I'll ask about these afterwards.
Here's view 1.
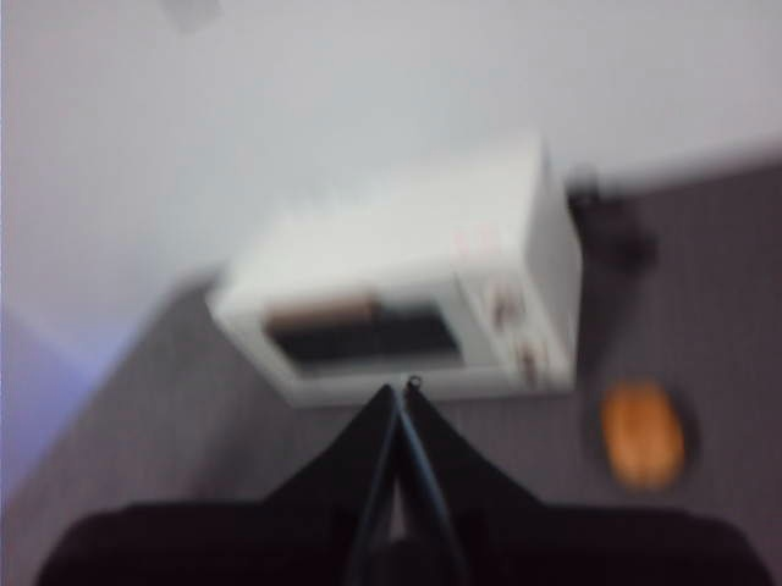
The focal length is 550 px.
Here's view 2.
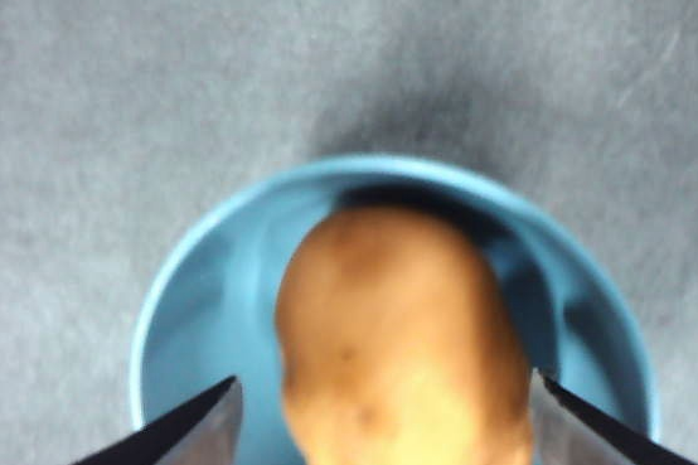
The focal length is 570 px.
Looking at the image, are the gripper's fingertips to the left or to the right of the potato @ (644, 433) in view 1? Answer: left
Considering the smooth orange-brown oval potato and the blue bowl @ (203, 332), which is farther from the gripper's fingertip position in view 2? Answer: the blue bowl
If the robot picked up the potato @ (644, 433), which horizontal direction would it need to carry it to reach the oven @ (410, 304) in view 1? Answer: left
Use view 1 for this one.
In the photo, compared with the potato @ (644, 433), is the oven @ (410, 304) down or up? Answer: up
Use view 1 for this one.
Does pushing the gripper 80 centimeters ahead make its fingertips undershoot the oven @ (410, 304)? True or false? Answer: false
